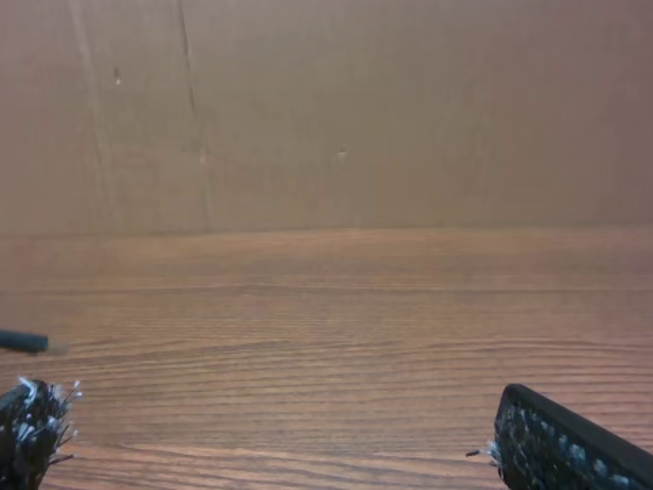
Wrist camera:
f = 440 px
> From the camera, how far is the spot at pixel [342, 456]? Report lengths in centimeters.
The depth is 29.5 centimetres.
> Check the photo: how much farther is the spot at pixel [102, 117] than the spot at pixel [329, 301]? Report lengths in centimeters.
My estimate is 10.6 centimetres.
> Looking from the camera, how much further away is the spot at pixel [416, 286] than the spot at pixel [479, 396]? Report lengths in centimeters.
14.7 centimetres farther.
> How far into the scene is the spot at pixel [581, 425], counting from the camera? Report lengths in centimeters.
7.8 centimetres from the camera.
